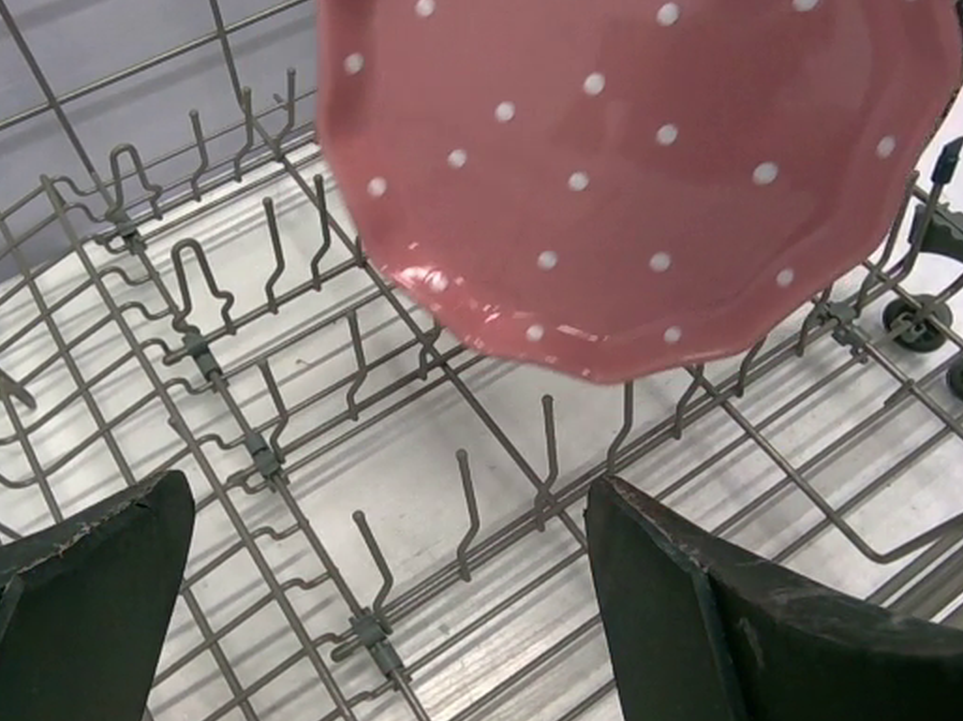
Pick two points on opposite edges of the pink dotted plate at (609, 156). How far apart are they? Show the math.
Real size ≈ 19.1 cm
Opposite edges: (332, 166), (913, 166)
Apparent size = 913 − 332 = 581 px
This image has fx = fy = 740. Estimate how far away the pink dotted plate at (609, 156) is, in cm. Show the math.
Distance from the camera = focal length × real size / apparent size = 740 × 19.1 / 581 = 24.3 cm
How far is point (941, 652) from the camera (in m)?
0.053
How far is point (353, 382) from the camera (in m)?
0.430
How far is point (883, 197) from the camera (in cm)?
21.7
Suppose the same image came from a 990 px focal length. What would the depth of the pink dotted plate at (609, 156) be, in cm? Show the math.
Distance from the camera = focal length × real size / apparent size = 990 × 19.1 / 581 = 32.5 cm
